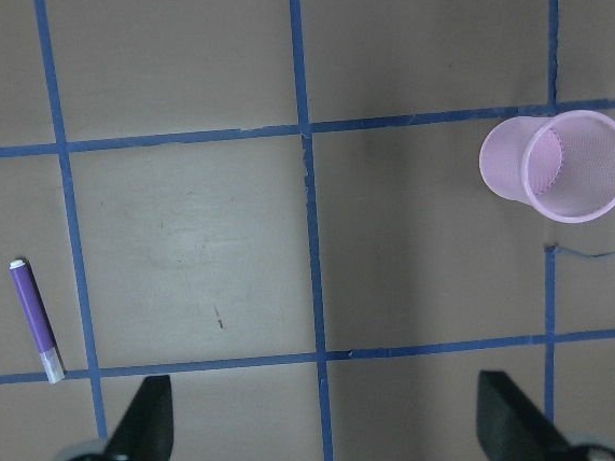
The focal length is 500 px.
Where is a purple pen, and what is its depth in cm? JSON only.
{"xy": [27, 291], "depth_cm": 50.4}
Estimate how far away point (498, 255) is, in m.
0.51
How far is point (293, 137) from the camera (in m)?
0.49
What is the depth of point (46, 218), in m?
0.50
